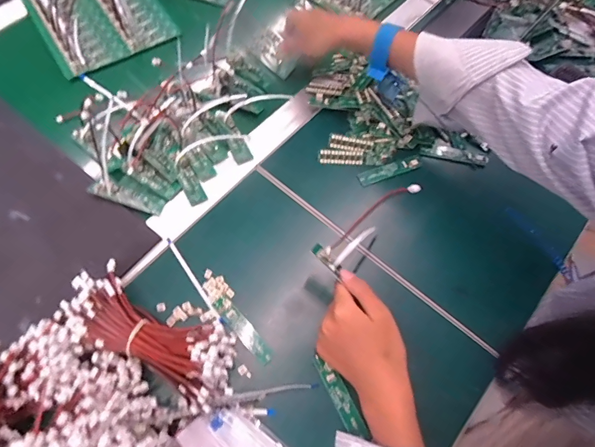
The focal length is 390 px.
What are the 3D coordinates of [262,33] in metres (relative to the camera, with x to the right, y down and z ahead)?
(-0.050, -0.267, 0.555)

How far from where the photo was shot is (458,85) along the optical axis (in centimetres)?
37.9

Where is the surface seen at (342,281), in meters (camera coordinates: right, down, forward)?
(0.042, 0.054, 0.370)

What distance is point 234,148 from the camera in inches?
19.31

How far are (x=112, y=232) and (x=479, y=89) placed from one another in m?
0.412

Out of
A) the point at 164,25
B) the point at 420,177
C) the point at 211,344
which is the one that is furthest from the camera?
the point at 164,25

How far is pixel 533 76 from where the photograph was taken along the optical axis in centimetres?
34.6

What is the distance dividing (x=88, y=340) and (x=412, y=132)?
0.421m

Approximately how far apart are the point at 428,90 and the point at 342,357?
28.1 centimetres

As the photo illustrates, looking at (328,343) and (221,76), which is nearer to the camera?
(328,343)

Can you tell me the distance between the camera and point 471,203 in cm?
50.0

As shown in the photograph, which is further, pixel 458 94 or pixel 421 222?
pixel 421 222

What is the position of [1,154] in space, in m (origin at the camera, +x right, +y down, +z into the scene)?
(-0.351, -0.081, 0.467)

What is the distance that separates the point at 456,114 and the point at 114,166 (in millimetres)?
394

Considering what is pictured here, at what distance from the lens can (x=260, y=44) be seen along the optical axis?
1.828 feet

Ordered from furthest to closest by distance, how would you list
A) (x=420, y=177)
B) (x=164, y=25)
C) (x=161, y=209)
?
(x=164, y=25)
(x=420, y=177)
(x=161, y=209)

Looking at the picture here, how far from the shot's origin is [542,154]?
0.334 m

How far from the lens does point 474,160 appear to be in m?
0.497

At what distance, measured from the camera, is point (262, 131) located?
0.505 meters

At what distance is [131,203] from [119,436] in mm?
249

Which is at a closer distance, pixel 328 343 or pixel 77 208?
pixel 328 343

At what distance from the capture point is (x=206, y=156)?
0.485 meters

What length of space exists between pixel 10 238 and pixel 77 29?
12.52 inches
